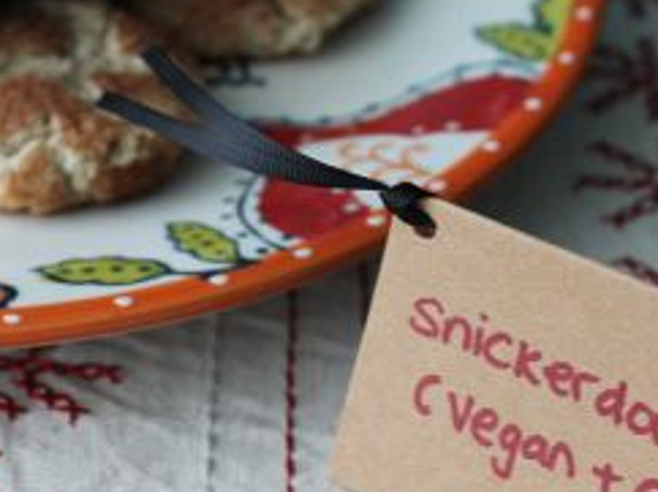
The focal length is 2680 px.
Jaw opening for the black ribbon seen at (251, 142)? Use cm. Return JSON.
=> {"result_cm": 0.7}
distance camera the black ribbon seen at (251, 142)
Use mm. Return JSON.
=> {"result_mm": 455}
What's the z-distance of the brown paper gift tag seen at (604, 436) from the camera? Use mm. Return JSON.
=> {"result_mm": 432}
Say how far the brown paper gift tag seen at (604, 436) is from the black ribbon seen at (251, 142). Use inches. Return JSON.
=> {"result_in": 3.0}
